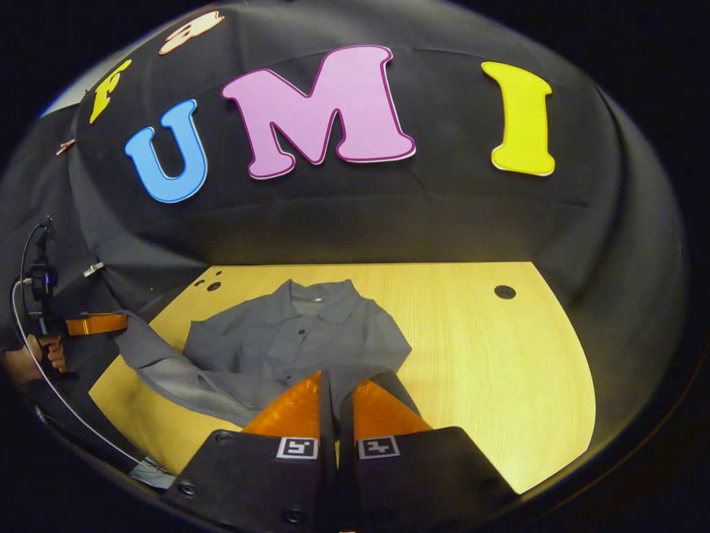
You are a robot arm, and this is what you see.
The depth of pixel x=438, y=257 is sixty-five centimetres.
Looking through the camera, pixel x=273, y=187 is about fifty centimetres away.
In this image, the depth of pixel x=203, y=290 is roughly sixty-nine centimetres.
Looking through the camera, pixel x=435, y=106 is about thirty-three centimetres away.
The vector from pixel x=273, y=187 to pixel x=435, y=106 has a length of forty-one centimetres.
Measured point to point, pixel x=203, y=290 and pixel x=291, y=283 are thirty-six centimetres apart.
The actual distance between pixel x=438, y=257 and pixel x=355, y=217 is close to twenty-seven centimetres.
